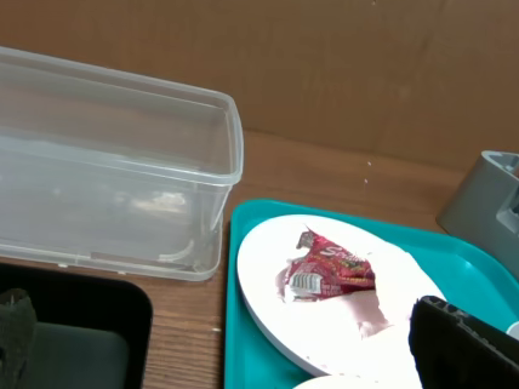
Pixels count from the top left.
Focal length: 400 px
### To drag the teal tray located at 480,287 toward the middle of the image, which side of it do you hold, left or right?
left

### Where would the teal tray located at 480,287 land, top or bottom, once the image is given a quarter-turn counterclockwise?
top

